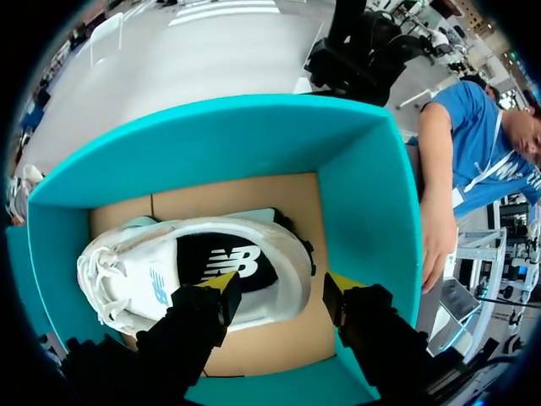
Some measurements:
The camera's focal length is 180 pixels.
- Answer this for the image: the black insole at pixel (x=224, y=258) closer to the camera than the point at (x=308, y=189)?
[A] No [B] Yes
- B
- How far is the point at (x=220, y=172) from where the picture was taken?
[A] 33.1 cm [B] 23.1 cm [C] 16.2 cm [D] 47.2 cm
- C
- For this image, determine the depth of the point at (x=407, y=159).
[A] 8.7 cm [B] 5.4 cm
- A
